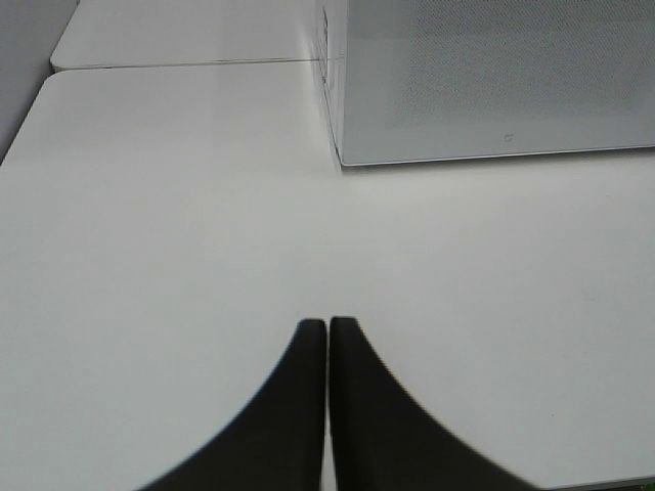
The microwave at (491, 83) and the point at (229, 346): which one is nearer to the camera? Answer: The point at (229, 346).
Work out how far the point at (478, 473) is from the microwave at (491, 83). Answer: Approximately 461 millimetres.
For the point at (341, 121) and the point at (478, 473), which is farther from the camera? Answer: The point at (341, 121).
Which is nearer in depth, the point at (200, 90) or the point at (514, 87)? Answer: The point at (514, 87).
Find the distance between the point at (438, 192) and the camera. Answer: Approximately 522 millimetres.
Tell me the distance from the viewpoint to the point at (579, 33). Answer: Approximately 444 millimetres.
